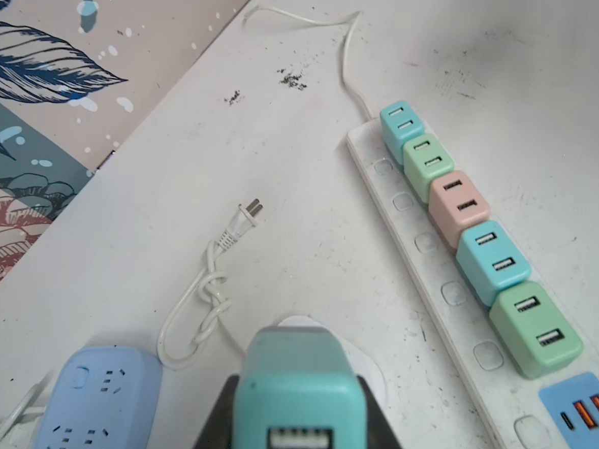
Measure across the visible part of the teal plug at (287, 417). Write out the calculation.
True span ≈ 2.5 cm
Opposite edges: (232, 417), (366, 417)
Span in pixels = 366 − 232 = 134 px
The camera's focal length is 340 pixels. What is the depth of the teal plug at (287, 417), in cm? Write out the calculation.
Depth = focal length × true span / span in pixels = 340 × 2.5 / 134 = 6.3 cm
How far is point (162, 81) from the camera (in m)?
0.605
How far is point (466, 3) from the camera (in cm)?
46.0
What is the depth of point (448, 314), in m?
0.245
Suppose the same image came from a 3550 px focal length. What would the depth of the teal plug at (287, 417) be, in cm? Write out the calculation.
Depth = focal length × true span / span in pixels = 3550 × 2.5 / 134 = 66.2 cm
